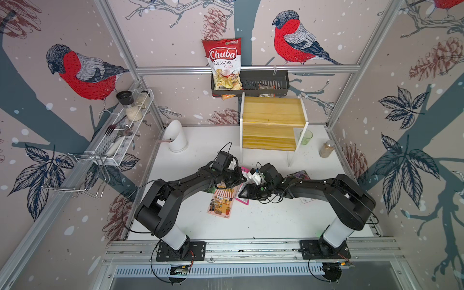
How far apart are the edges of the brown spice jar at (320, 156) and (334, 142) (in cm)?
11.8
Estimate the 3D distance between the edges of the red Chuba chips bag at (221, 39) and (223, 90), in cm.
23.5
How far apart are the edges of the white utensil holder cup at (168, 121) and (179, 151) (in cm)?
19.1
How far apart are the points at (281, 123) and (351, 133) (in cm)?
60.2
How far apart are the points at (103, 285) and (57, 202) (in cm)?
41.5
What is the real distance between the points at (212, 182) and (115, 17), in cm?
83.4
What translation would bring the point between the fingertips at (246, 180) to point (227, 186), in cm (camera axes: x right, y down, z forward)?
-9.1, 1.4, -5.9
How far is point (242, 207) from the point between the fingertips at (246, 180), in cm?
13.5
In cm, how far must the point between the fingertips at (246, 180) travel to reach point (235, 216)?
17.9
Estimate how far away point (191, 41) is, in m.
0.872
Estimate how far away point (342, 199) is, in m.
0.473
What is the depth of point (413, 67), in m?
0.674
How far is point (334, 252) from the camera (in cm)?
64.0
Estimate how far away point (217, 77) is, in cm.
89.4
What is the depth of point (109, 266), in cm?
72.1
